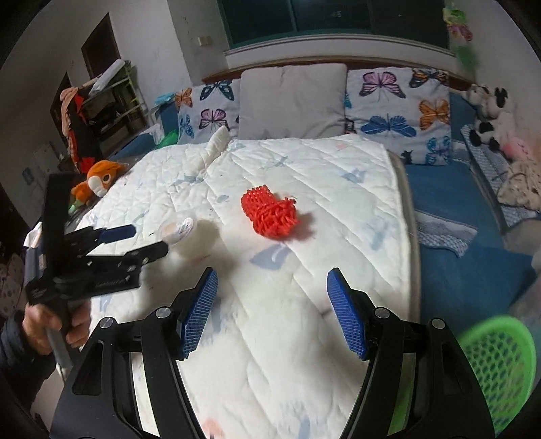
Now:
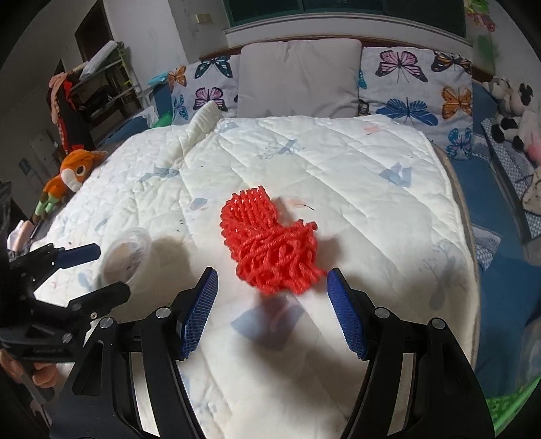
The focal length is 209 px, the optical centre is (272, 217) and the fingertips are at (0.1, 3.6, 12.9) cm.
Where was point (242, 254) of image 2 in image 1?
[257, 213]
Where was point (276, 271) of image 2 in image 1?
[274, 220]
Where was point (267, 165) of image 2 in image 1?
[267, 174]
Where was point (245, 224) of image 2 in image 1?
[256, 202]
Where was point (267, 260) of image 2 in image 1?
[270, 214]
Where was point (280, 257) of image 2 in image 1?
[276, 213]
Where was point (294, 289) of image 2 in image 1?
[284, 230]
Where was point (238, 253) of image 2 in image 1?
[254, 215]
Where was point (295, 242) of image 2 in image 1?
[283, 205]
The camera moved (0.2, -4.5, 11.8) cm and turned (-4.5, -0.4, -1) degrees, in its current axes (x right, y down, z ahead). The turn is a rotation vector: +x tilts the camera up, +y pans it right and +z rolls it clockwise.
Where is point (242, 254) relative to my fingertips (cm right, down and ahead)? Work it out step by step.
Match in image 1: (257, 213)
Lens distortion: small
With the camera's turn undone = (257, 213) rotated by (4.5, 0.4, 1) degrees = (259, 196)
Shift in y = 196 - 254 = -58 px
Pixels from centre = 196 - 217 = -21 px
Depth = (focal length * move down - pixels from centre * move ahead) / shift = (209 * (-4.5) - (-21) * 11.8) / (-58) = (-940.5 - (-247.8)) / (-58) = -692.7 / (-58) = 11.9 cm
Right of the camera = (x - centre x) * depth / focal length = (242 - 272) * 11.9 / 209 = -1.7 cm
Down from the camera = (y - centre y) * depth / focal length = (254 - 217) * 11.9 / 209 = 2.1 cm
From the fingertips = (right, down, depth) - fingertips = (-1.7, 2.1, 11.9) - (0.1, 3.6, 12.9) = (-1.8, -1.5, -1.0) cm
Would the fingertips close on that exact spot? maybe
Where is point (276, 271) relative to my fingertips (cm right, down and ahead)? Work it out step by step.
Match in image 1: (274, 220)
Lens distortion: small
With the camera's turn undone = (274, 220) rotated by (4.5, 0.4, 1) degrees = (276, 204)
Shift in y = 204 - 271 = -67 px
Pixels from centre = 204 - 217 = -13 px
Depth = (focal length * move down - pixels from centre * move ahead) / shift = (209 * (-4.5) - (-13) * 11.8) / (-67) = (-940.5 - (-153.4)) / (-67) = -787.1 / (-67) = 11.7 cm
Right of the camera = (x - centre x) * depth / focal length = (276 - 272) * 11.7 / 209 = 0.2 cm
Down from the camera = (y - centre y) * depth / focal length = (271 - 217) * 11.7 / 209 = 3.0 cm
From the fingertips = (right, down, depth) - fingertips = (0.2, 3.0, 11.7) - (0.1, 3.6, 12.9) = (0.1, -0.6, -1.2) cm
Would the fingertips close on that exact spot? yes
